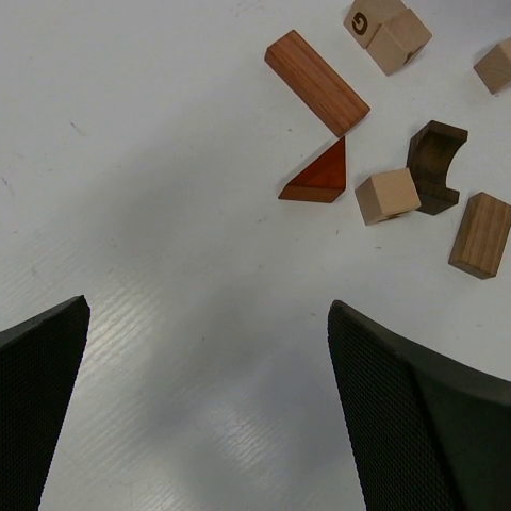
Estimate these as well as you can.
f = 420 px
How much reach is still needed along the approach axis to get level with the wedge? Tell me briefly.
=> Something like 14.5 centimetres.
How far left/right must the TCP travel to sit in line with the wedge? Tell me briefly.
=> Just about 7.1 centimetres to the right.
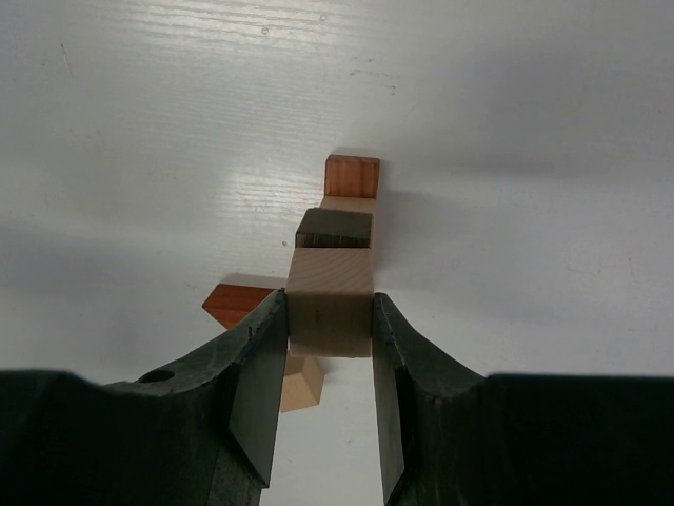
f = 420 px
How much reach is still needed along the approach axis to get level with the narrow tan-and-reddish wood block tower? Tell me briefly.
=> Something like 3.4 centimetres.
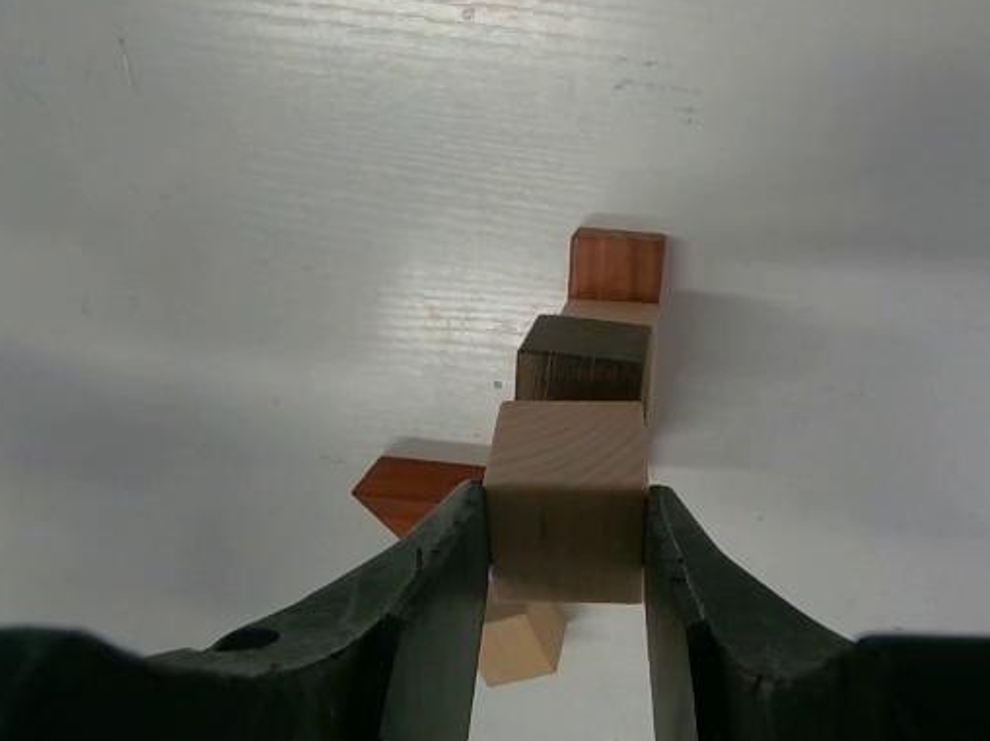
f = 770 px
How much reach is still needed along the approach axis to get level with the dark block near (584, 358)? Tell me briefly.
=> Something like 4.0 centimetres.
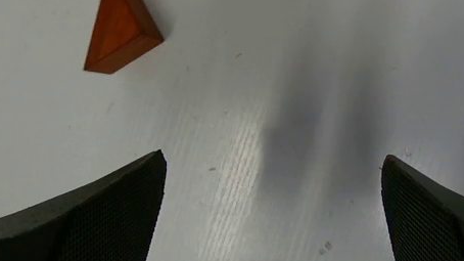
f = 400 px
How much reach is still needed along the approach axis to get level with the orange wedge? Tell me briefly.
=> Something like 9.7 centimetres.
